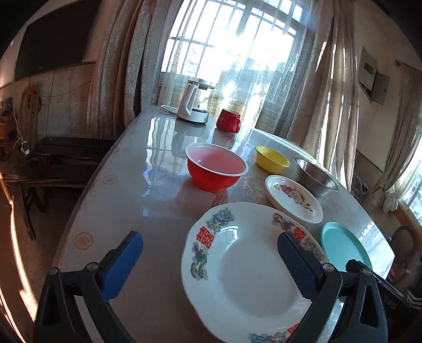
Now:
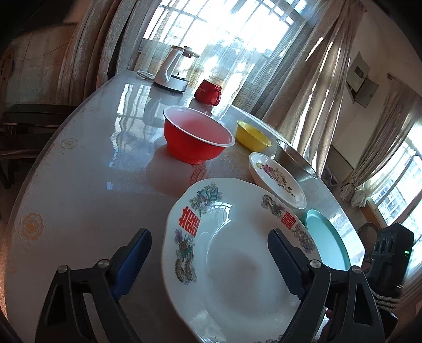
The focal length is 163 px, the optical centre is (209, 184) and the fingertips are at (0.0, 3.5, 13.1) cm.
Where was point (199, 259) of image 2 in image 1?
[212, 265]
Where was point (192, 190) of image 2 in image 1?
[208, 214]
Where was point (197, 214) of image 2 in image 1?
[212, 232]
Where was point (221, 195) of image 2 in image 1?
[234, 217]
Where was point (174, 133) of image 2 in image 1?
[196, 169]
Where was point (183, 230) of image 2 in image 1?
[199, 243]
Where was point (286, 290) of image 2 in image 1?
[298, 294]
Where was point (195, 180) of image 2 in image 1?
[214, 206]
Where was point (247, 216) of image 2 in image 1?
[258, 233]
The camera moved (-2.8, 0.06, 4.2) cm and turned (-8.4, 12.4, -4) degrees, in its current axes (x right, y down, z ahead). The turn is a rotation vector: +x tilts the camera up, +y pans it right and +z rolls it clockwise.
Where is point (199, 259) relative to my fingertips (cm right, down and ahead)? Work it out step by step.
Match in image 1: (212, 265)
Lens distortion: small
Corrected for the turn = (212, 265) rotated by (8.4, -12.4, 4) degrees = (172, 237)
Shift in x = 172 - 199 = -27 px
Pixels from centre = 172 - 209 = -37 px
Depth = (focal length * move right - pixels from centre * move ahead) / shift = (163 * (-2.8) - (-37) * 4.2) / (-27) = (-456.4 - (-155.4)) / (-27) = -301 / (-27) = 11.1 cm
Right of the camera ≈ -0.7 cm
Down from the camera ≈ 5.5 cm
Offset = (right, down, depth) - fingertips = (-0.7, 5.5, 11.1) - (0.0, 3.5, 13.1) = (-0.7, 2.0, -2.0) cm
Would closing now pinch that exact spot? maybe
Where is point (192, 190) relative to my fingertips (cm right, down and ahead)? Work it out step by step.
Match in image 1: (208, 214)
Lens distortion: small
Corrected for the turn = (208, 214) rotated by (8.4, -12.4, 4) degrees = (171, 189)
Shift in x = 171 - 192 = -21 px
Pixels from centre = 171 - 209 = -38 px
Depth = (focal length * move right - pixels from centre * move ahead) / shift = (163 * (-2.8) - (-38) * 4.2) / (-21) = (-456.4 - (-159.6)) / (-21) = -296.8 / (-21) = 14.1 cm
Right of the camera = (x - centre x) * depth / focal length = (192 - 209) * 14.1 / 163 = -1.5 cm
Down from the camera = (y - centre y) * depth / focal length = (190 - 184) * 14.1 / 163 = 0.5 cm
Offset = (right, down, depth) - fingertips = (-1.5, 0.5, 14.1) - (0.0, 3.5, 13.1) = (-1.5, -3.0, 1.0) cm
Would closing now pinch that exact spot? no
